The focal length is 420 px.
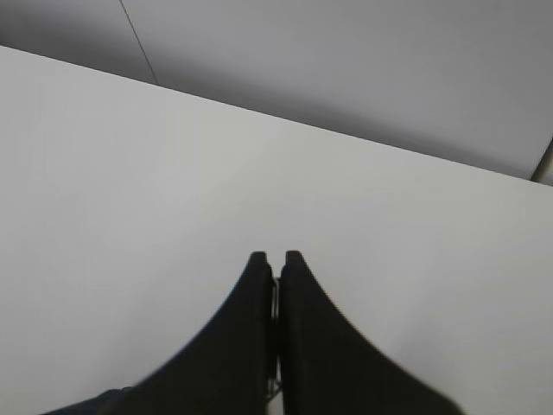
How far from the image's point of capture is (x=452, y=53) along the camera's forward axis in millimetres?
276

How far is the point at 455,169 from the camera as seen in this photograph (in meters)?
0.33

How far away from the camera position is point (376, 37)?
0.30 meters

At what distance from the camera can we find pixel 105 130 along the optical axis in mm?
422

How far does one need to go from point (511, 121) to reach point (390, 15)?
0.11 metres

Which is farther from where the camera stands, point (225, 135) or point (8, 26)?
point (8, 26)

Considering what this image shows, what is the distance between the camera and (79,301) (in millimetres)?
316

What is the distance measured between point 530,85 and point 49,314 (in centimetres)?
36.2

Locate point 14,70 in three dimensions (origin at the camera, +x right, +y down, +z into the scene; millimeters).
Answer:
(-317, -145, 512)

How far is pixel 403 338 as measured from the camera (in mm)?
263

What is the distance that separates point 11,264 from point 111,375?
0.458 ft

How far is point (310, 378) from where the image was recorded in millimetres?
64

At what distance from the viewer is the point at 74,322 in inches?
12.08

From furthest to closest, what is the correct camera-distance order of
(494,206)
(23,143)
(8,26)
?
(8,26) → (23,143) → (494,206)

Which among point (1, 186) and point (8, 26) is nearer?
point (1, 186)

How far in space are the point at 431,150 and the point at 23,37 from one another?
597 millimetres

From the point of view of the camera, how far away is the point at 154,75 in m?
0.51

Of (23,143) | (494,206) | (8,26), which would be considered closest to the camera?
(494,206)

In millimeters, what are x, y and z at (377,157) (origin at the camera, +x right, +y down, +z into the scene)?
(80, -28, 346)

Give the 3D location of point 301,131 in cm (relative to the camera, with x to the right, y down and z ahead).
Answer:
(2.1, -5.3, 37.5)

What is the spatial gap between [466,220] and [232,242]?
0.17 meters

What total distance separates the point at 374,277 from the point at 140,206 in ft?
0.66

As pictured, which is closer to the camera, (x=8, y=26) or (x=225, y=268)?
(x=225, y=268)
